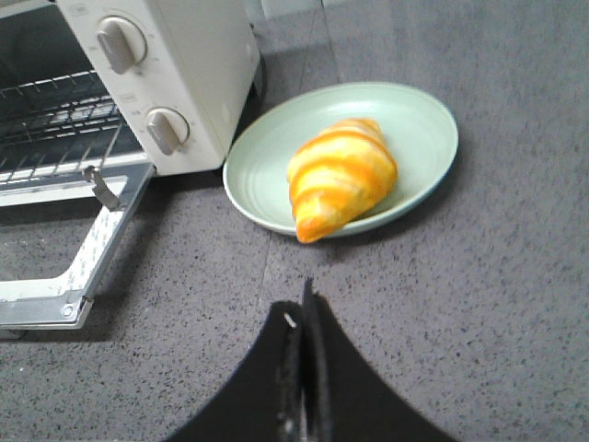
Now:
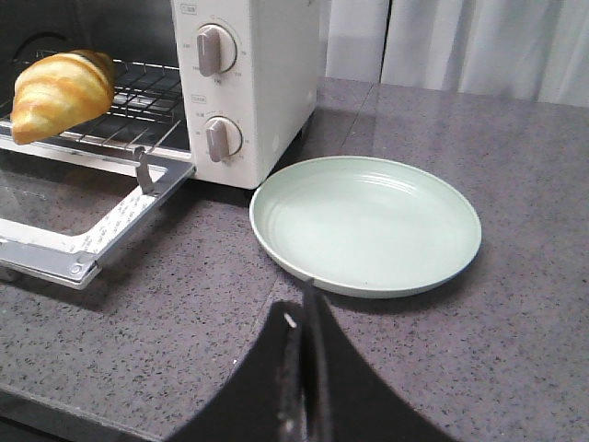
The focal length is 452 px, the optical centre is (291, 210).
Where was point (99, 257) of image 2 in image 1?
[86, 291]
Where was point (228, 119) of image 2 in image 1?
[165, 107]
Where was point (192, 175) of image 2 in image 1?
[155, 173]
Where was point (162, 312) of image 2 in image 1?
[168, 321]
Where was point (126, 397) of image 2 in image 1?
[157, 415]
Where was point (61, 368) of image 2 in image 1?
[89, 407]
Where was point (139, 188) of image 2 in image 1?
[105, 207]
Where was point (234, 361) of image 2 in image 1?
[248, 346]
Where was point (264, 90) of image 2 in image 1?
[191, 64]
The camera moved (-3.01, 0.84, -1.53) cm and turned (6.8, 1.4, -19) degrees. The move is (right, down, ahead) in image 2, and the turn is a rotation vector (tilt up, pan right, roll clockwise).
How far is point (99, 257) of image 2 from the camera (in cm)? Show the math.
In image 1: (86, 291)
Lens distortion: small
Corrected for the turn = (86, 291) rotated by (-6.8, -1.4, 19) degrees = (44, 272)
Shift in x = 44 - 99 = -55 px
Pixels from centre = 44 - 291 = -247 px
Depth = (focal length * move right - pixels from centre * move ahead) / shift = (452 * (-3.01) - (-247) * (-1.53)) / (-55) = (-1360.52 - 377.91) / (-55) = -1738.43 / (-55) = 31.6 cm
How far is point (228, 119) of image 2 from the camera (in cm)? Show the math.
In image 1: (165, 107)
Lens distortion: small
Corrected for the turn = (165, 107) rotated by (-6.8, -1.4, 19) degrees = (188, 125)
Shift in x = 188 - 228 = -40 px
Pixels from centre = 188 - 291 = -103 px
Depth = (focal length * move right - pixels from centre * move ahead) / shift = (452 * (-3.01) - (-103) * (-1.53)) / (-40) = (-1360.52 - 157.59) / (-40) = -1518.11 / (-40) = 38.0 cm
